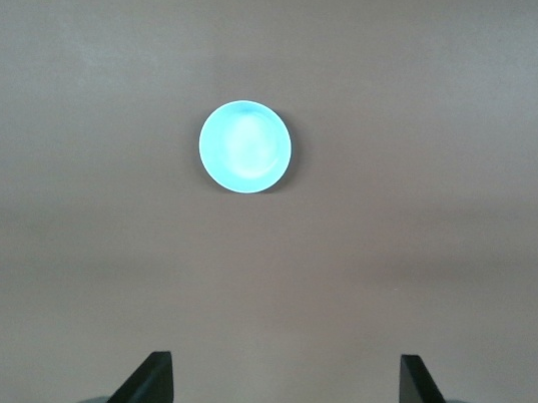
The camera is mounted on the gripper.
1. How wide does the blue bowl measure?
0.121 metres
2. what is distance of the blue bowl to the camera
0.544 metres
